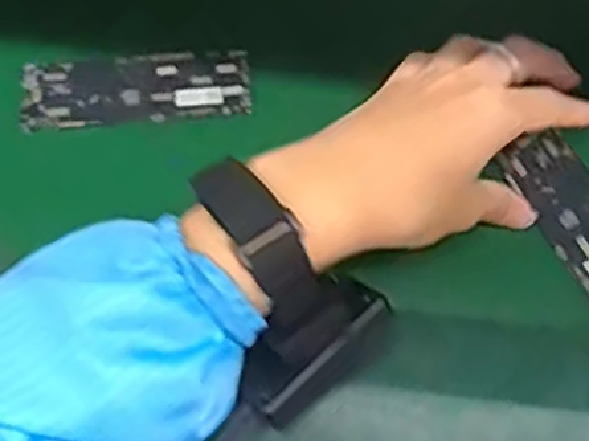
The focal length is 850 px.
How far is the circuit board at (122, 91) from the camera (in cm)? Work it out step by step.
Endpoints: (21, 100), (250, 80)
True span ≈ 13.0 cm
Apparent span = √((250 - 21)² + (100 - 80)²) = 230 px
Distance = focal length · true span / apparent span = 850 · 13.0 / 230 = 48.0 cm
